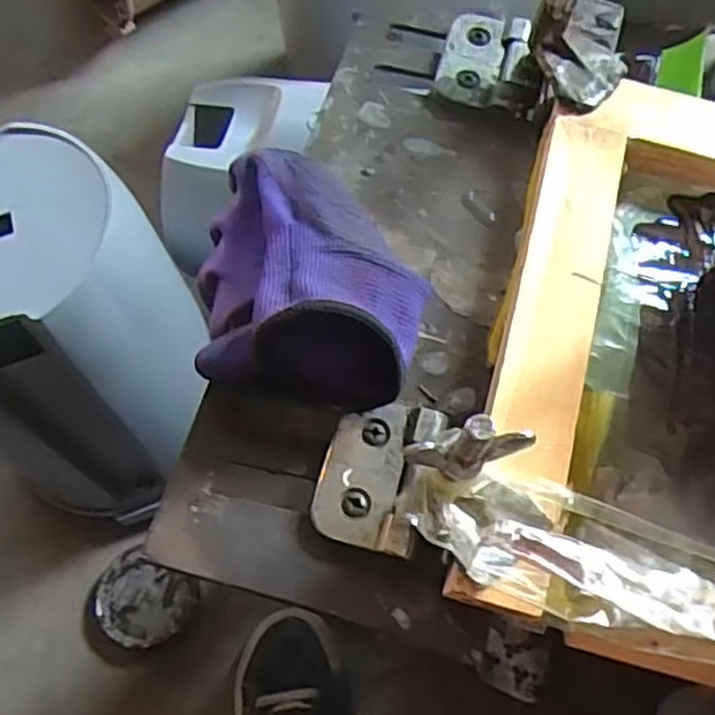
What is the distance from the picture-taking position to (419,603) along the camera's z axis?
0.291 m

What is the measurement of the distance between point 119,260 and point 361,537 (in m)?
0.378

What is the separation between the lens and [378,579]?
29.3 cm

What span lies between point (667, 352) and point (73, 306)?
41.1cm

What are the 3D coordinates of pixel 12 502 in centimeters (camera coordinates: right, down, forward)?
(-40.3, 16.9, 87.2)

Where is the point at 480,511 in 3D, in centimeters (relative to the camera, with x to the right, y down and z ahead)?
(4.5, 5.6, 27.2)

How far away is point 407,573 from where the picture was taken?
29.3 centimetres

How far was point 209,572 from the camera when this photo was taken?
298 millimetres

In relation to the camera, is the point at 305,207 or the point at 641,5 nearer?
the point at 305,207

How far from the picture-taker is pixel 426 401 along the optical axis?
325mm

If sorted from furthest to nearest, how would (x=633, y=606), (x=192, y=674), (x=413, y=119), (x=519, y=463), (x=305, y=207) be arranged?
(x=192, y=674), (x=413, y=119), (x=305, y=207), (x=519, y=463), (x=633, y=606)

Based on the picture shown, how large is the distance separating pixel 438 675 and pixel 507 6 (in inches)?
17.66

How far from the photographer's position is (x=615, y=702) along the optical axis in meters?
0.537

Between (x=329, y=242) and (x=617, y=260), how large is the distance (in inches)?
5.48

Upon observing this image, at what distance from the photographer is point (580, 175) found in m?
0.343

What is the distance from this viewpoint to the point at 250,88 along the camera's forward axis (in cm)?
76.8

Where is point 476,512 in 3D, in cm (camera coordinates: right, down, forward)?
(4.3, 5.6, 27.1)

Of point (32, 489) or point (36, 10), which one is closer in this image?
point (32, 489)

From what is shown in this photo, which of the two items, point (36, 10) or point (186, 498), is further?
point (36, 10)

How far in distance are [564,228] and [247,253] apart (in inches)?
5.76

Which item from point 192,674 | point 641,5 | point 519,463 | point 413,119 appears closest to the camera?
point 519,463

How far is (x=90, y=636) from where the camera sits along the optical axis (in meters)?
0.773

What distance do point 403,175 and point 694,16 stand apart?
0.910m
